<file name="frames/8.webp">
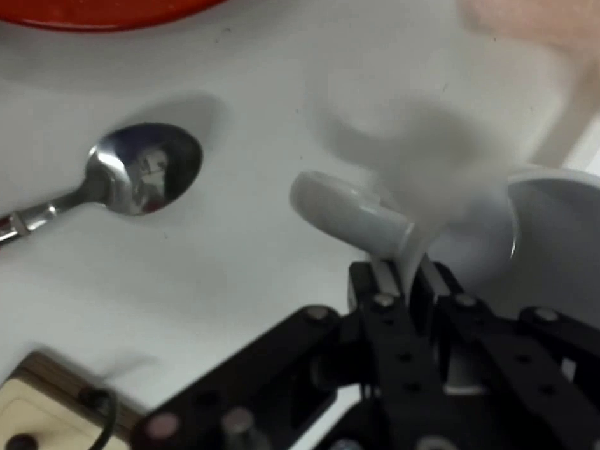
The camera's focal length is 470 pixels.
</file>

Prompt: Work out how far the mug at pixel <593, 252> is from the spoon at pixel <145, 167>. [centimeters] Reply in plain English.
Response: Roughly 19.2 centimeters.

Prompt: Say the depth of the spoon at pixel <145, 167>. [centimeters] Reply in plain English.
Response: Looks like 21.1 centimeters.

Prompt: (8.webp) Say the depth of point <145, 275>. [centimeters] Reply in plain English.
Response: Maybe 24.1 centimeters.

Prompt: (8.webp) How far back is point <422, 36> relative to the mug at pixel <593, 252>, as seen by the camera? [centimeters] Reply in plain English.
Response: Depth difference is 5.4 centimeters.

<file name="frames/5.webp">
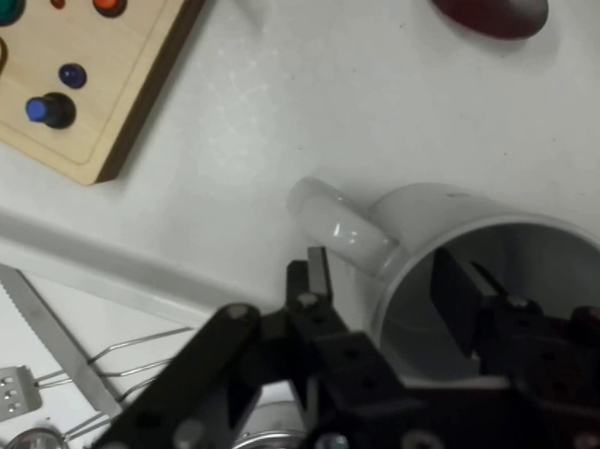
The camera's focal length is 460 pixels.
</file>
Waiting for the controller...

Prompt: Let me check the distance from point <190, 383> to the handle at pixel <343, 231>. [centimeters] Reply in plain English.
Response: Just about 8.0 centimeters.

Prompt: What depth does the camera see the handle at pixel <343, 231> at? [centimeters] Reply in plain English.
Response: I'd say 15.8 centimeters.

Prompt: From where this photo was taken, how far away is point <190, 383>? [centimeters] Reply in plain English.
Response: Point <190, 383> sits about 9.4 centimeters away.

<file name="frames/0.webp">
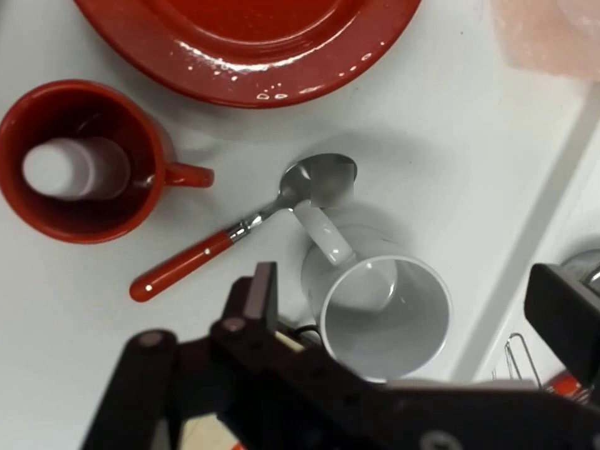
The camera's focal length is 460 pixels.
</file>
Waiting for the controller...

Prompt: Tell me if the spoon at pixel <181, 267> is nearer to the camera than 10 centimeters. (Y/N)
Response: N

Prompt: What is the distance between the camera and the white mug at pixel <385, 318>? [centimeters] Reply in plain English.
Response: Roughly 35.7 centimeters.

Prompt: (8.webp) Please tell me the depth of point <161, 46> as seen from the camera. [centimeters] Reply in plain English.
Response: Approximately 22.0 centimeters.

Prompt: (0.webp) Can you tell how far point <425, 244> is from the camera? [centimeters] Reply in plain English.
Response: About 37.2 centimeters.

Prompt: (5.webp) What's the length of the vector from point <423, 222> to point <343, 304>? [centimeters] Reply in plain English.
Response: Estimated: 8.8 centimeters.

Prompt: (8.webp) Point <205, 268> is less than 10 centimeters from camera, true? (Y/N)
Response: N

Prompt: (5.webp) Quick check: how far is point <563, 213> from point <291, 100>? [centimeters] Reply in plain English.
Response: Close to 14.7 centimeters.

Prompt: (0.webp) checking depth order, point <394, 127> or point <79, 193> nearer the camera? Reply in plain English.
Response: It's point <79, 193>.

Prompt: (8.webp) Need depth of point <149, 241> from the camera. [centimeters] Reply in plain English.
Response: It's 23.8 centimeters away.

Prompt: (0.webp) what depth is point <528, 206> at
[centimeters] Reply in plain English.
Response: I'd estimate 37.7 centimeters.

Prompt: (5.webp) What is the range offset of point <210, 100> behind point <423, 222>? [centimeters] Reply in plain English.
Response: The gap is 6.7 centimeters.

